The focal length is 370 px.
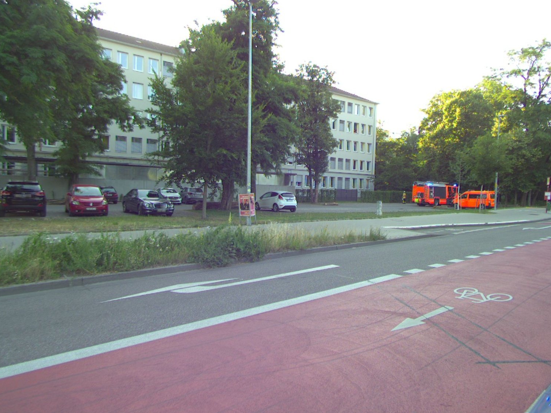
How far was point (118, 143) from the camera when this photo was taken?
43.2 metres

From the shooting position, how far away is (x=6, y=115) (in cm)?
1476

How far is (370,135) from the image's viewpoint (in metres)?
67.1

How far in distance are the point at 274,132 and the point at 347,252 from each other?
49.3 ft

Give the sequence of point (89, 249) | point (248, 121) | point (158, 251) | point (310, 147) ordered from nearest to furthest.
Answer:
1. point (89, 249)
2. point (158, 251)
3. point (248, 121)
4. point (310, 147)

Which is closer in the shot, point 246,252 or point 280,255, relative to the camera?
point 246,252

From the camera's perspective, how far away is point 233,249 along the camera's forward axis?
8.53m

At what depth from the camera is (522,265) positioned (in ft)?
26.5

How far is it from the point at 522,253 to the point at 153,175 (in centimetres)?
3289

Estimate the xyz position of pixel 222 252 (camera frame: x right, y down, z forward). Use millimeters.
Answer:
(-1193, 996, 8323)

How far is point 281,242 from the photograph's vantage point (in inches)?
380

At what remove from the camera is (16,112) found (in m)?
12.1

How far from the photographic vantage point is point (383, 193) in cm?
5582

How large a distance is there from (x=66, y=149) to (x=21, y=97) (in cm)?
1842

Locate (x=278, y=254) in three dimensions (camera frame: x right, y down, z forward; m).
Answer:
(0.07, 1.17, 9.28)

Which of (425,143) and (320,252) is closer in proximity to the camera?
(320,252)

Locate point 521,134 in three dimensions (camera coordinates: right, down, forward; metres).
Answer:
(30.26, -8.49, 44.86)

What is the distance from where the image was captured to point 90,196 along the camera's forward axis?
18.4m

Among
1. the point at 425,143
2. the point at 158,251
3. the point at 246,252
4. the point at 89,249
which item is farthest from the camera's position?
the point at 425,143

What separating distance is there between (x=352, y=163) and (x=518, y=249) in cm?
5525

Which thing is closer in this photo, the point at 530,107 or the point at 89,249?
the point at 89,249

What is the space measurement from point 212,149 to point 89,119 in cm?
1874

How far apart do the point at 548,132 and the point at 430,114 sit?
27514 mm
